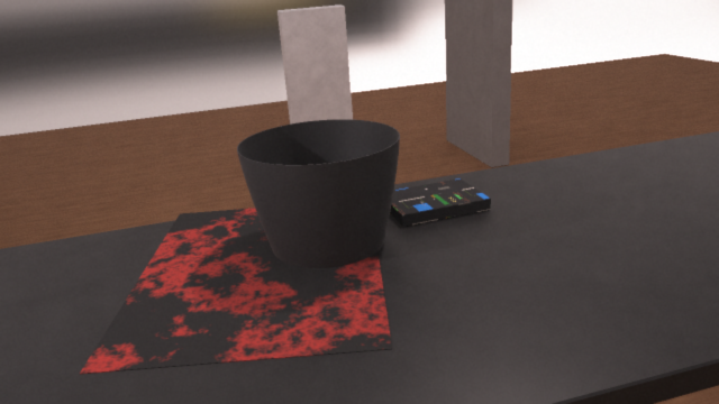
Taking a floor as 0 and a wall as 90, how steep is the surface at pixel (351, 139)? 82°
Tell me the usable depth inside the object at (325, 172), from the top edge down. 132 mm
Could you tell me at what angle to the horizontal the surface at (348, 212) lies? 79°
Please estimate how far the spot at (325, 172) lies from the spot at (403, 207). 211 mm
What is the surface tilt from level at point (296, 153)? 81°
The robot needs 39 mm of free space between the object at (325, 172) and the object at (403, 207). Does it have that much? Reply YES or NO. NO
